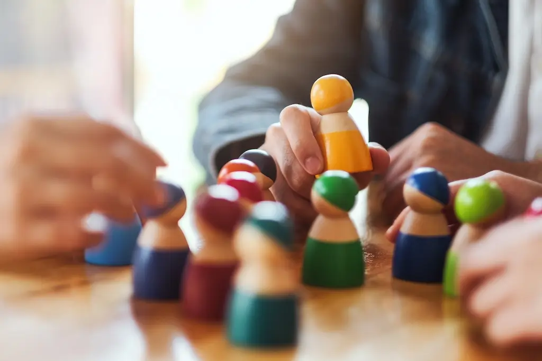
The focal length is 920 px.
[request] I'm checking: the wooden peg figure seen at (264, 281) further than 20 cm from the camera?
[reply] yes
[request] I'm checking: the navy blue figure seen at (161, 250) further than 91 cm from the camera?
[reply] no
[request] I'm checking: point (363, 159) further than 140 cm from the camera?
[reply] no
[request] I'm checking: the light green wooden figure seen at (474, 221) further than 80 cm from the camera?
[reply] no
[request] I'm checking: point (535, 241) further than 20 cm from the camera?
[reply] yes
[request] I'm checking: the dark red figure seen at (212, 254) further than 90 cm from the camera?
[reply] no
